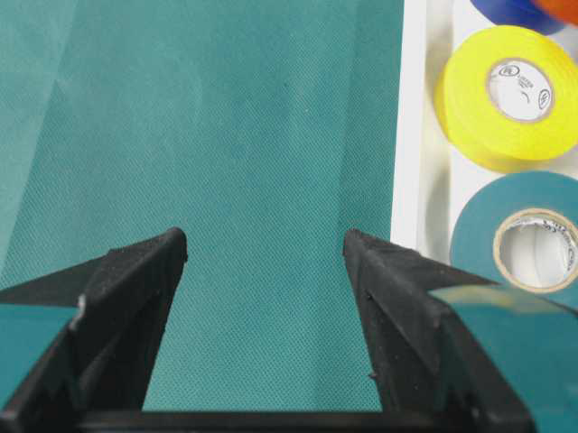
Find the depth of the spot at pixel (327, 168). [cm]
Looks like 28.1 cm.

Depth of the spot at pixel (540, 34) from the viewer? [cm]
About 29.8 cm from the camera.

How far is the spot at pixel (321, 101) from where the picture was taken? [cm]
Maybe 29.2 cm.

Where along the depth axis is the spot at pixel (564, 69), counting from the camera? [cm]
About 29.3 cm from the camera.

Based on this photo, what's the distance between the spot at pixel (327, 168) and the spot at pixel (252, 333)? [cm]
It comes to 8.7 cm.

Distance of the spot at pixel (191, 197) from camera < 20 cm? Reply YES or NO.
NO.

